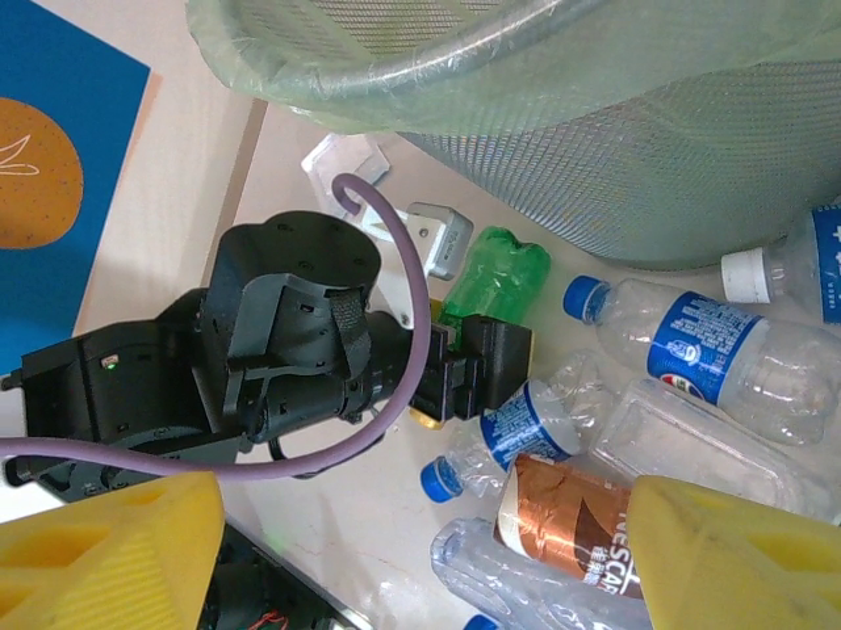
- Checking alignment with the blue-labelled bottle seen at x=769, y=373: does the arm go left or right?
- right
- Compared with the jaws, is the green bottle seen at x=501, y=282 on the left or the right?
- right
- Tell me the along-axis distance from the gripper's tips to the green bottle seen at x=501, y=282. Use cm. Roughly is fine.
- roughly 27 cm
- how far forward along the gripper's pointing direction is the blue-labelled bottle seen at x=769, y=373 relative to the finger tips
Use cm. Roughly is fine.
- roughly 15 cm
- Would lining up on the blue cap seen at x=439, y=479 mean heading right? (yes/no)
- yes
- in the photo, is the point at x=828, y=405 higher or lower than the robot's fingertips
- higher
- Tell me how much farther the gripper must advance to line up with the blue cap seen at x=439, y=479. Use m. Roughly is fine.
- roughly 0.22 m
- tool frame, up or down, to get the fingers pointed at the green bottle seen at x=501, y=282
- down
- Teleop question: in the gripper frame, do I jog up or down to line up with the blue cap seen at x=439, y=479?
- down
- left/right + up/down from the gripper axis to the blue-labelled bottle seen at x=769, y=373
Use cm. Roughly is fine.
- 17 cm to the right and 7 cm down
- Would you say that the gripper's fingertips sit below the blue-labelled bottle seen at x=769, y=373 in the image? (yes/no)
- yes
